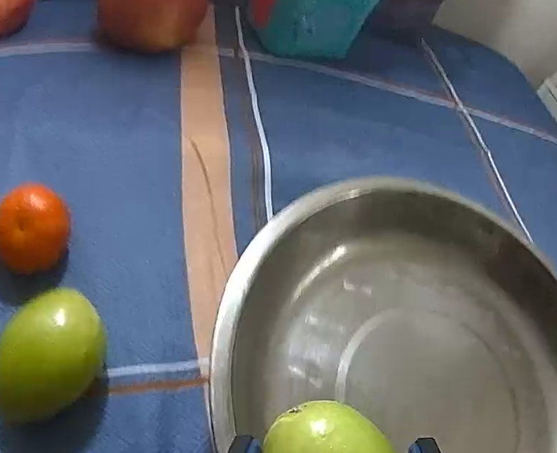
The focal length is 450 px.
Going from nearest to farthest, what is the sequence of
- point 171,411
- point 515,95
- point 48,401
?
1. point 48,401
2. point 171,411
3. point 515,95

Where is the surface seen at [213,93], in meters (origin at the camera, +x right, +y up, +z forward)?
(-0.041, 0.084, 0.269)

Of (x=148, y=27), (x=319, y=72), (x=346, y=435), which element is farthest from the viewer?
(x=319, y=72)

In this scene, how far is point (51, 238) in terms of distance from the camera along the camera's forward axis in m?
0.167

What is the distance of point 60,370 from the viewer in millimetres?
133

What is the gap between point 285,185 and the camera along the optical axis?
0.787 ft

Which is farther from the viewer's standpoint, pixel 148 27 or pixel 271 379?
pixel 148 27

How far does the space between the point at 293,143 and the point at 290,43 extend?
10.7cm

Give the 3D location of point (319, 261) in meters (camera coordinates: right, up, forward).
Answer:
(0.020, -0.017, 0.212)

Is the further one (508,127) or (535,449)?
(508,127)

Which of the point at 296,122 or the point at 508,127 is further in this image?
the point at 508,127

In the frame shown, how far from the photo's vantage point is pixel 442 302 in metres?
0.234

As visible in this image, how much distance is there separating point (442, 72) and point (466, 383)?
0.318m

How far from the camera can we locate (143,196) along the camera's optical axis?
0.694ft

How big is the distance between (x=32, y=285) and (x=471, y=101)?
390 millimetres

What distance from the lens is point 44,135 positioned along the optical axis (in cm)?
21.8

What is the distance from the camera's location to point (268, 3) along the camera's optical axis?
1.001ft

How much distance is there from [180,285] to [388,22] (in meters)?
0.338

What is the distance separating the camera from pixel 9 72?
24.1 centimetres

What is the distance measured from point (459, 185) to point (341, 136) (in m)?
0.095

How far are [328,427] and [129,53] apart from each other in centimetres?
27.0

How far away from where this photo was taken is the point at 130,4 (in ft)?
0.818

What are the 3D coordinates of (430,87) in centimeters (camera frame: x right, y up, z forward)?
(13.2, 13.2, 37.6)
